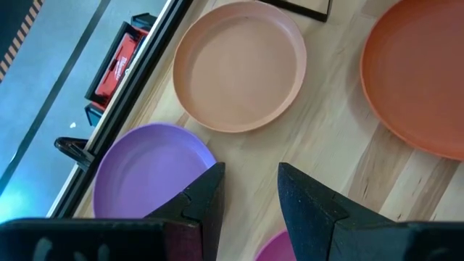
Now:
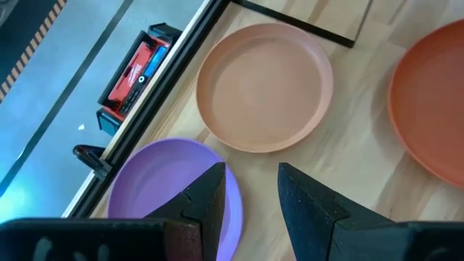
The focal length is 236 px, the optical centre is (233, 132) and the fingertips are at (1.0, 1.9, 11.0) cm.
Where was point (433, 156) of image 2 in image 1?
[405, 124]
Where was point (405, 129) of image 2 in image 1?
[378, 101]
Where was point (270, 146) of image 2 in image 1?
[248, 124]
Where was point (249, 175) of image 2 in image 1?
[230, 156]
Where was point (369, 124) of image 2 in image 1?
[344, 100]
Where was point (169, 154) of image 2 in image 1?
[150, 140]
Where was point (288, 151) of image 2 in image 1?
[266, 129]
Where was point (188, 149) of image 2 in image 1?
[168, 134]
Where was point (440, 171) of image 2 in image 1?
[413, 139]
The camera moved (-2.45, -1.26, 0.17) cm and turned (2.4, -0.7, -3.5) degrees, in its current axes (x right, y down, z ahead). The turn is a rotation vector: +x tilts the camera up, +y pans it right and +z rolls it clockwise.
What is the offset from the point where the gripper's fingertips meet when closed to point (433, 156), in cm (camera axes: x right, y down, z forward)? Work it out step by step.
In image 1: (405, 124)
Lens distortion: small
Without the rotation = (405, 124) rotated by (-2.4, 0.7, 3.5) degrees = (409, 145)
Disparity in x = 409 - 433 = -24 px
Pixels from centre = 409 - 233 = 176 px
Depth = (focal length · move right - pixels from centre · move ahead) / disparity = (236 · (-2.45) - 176 · 0.17) / (-24) = (-578.2 - 29.92) / (-24) = -608.12 / (-24) = 25.3 cm
Right of the camera ≈ 21.8 cm
Down from the camera ≈ 2.6 cm
Offset = (right, down, depth) - fingertips = (21.8, 2.6, 25.3) - (1.0, 1.9, 11.0) = (20.8, 0.7, 14.3) cm
If I closed now, would that point be between the fingertips? no
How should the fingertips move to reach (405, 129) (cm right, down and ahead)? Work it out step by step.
In image 1: (378, 101)
Lens distortion: small
Without the rotation = (378, 101) rotated by (-2.4, 0.7, 3.5) degrees = (383, 120)
Disparity in x = 383 - 405 = -22 px
Pixels from centre = 383 - 233 = 150 px
Depth = (focal length · move right - pixels from centre · move ahead) / disparity = (236 · (-2.45) - 150 · 0.17) / (-22) = (-578.2 - 25.5) / (-22) = -603.7 / (-22) = 27.4 cm
Right of the camera ≈ 20.3 cm
Down from the camera ≈ -0.4 cm
Offset = (right, down, depth) - fingertips = (20.3, -0.4, 27.4) - (1.0, 1.9, 11.0) = (19.3, -2.3, 16.4) cm
If I closed now, would that point be between the fingertips? no
